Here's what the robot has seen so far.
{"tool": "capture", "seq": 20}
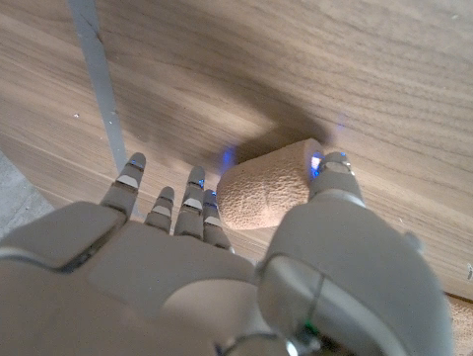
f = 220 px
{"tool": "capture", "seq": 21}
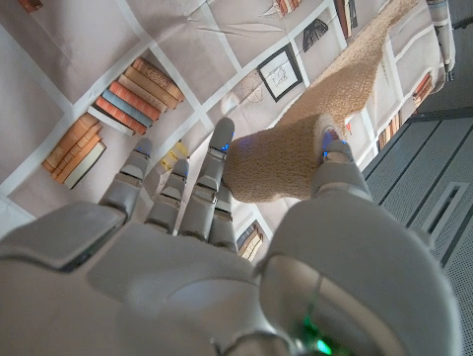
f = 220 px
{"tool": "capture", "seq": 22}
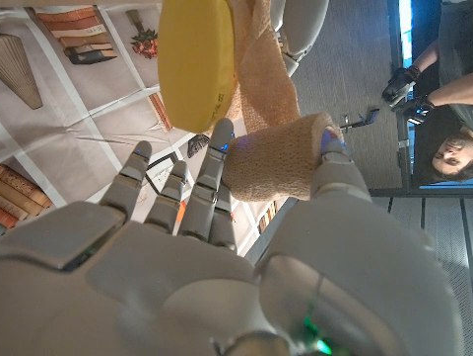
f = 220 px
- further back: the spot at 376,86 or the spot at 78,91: the spot at 376,86
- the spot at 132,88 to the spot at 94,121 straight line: 12.6 centimeters
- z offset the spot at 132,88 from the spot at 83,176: 9.9 centimeters
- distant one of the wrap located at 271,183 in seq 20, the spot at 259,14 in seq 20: the wrap located at 271,183 in seq 20
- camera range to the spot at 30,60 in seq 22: 38.6 centimeters
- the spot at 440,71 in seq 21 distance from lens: 99.3 centimeters
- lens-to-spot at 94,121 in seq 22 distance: 47.9 centimeters
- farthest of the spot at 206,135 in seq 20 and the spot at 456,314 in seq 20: the spot at 456,314 in seq 20
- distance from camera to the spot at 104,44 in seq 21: 36.9 centimeters
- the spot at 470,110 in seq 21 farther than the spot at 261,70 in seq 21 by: 125.0 centimeters
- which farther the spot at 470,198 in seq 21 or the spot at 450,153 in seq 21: the spot at 450,153 in seq 21
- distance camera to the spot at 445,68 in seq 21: 100.4 centimeters
